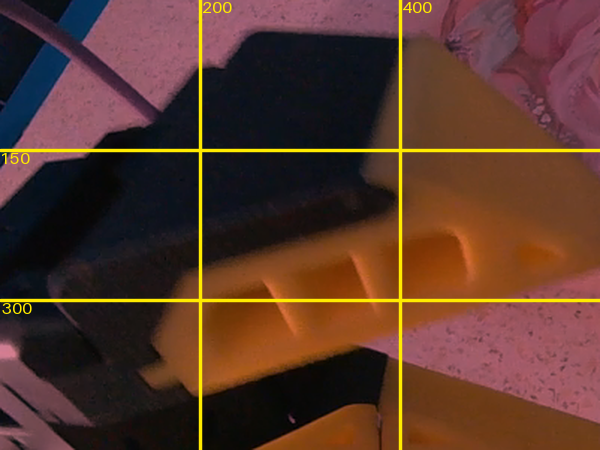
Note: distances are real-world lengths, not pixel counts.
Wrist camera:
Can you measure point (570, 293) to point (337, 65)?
218 mm
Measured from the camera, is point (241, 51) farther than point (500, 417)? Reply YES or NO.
NO
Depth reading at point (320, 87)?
78 mm
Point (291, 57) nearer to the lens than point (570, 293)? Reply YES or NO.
YES
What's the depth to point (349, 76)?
78 mm
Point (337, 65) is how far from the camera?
82 mm
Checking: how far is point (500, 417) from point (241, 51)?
101 mm
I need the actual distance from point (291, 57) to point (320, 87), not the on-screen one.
12 mm
